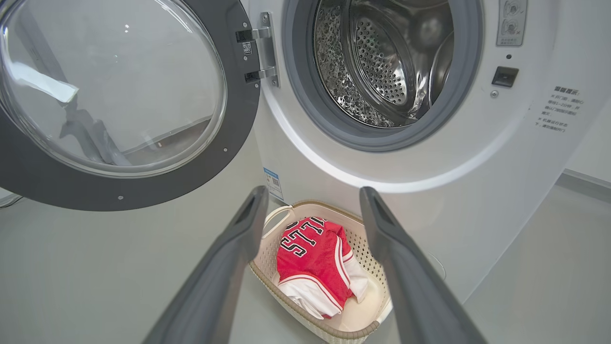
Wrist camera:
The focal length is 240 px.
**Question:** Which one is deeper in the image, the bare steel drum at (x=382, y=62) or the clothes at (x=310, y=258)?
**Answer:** the bare steel drum

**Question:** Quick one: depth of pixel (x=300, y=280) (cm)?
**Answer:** 44.5 cm

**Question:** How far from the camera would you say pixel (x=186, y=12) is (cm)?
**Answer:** 32.9 cm

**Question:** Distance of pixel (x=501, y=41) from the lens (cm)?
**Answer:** 24.2 cm

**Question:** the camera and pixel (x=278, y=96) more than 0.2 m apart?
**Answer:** yes

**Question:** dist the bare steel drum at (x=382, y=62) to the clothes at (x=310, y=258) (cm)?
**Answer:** 57.9 cm

